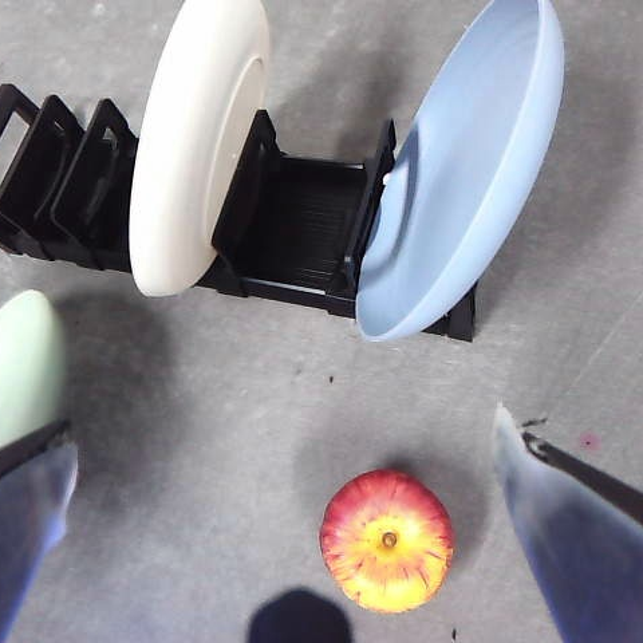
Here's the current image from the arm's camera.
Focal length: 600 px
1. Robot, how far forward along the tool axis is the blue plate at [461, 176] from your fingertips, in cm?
24.9 cm
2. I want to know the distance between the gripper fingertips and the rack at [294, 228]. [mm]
333 mm
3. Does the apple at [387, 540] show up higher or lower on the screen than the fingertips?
Lower
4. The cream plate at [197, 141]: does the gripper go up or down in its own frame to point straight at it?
Up
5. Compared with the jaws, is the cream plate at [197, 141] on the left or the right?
Left
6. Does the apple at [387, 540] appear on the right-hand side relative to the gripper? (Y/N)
Y
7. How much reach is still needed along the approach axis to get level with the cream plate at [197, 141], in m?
0.192 m
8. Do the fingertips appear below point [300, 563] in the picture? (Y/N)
N
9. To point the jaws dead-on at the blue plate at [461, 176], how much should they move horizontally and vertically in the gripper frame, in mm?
102 mm right, 22 mm up
